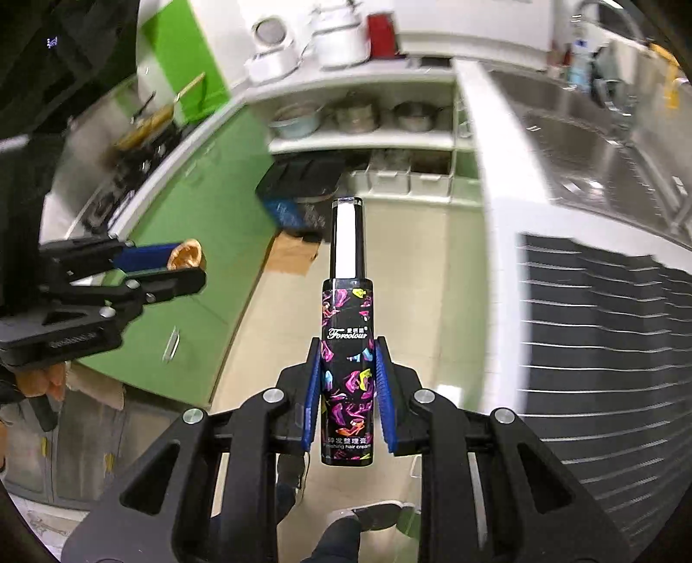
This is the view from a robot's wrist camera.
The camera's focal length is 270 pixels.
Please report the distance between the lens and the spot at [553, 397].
Approximately 15.3 centimetres.
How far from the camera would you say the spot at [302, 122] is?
It's about 114.6 centimetres away.
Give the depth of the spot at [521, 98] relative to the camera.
Roughly 43.0 centimetres.
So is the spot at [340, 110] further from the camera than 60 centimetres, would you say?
Yep.
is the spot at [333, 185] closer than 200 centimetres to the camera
Yep.
